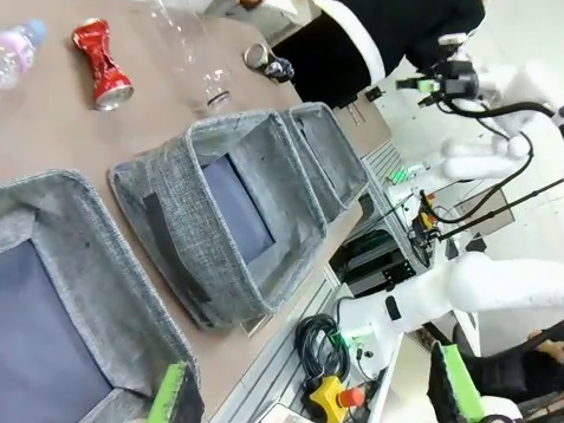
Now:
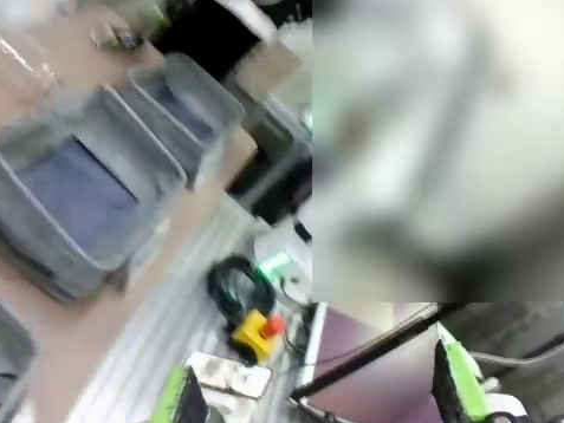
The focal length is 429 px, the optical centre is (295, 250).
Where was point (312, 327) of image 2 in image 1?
[373, 406]
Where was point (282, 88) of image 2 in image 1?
[374, 159]
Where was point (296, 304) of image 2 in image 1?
[364, 379]
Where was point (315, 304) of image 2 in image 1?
[379, 382]
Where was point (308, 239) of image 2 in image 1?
[396, 317]
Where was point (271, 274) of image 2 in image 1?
[350, 343]
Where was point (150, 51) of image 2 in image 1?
[289, 90]
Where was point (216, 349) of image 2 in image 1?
[292, 403]
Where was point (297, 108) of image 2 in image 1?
[384, 183]
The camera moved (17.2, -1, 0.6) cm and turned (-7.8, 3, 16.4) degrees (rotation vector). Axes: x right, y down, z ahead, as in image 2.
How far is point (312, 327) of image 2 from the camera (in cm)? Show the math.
Same point in image 1: (373, 406)
Lens distortion: too large to triangulate
Depth by eye ~ 99.6 cm
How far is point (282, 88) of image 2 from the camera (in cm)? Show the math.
Same point in image 1: (374, 159)
Lens distortion: too large to triangulate
Depth by eye ~ 203.8 cm
